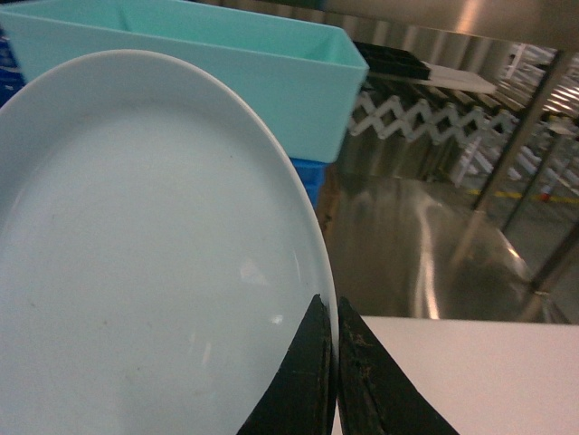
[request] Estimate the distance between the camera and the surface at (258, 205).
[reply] Somewhere near 4.5 inches.
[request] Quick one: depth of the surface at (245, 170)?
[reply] Close to 4.6 inches.
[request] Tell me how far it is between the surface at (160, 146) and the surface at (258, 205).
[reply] 1.8 inches or so.
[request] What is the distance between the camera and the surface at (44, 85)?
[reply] Estimated at 5.0 inches.
